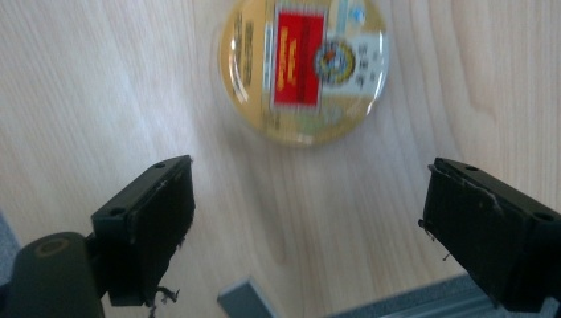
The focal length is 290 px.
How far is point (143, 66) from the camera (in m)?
0.131
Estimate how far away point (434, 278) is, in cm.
17.5
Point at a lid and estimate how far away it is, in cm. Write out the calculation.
Location: (304, 57)
Edge pixels: (221, 72), (387, 72)
Span in the image = 387 - 221 = 166 px
Real span ≈ 6.8 cm
Depth = focal length · real span / span in the image = 290 · 6.8 / 166 = 11.9 cm
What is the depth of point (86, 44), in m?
0.127
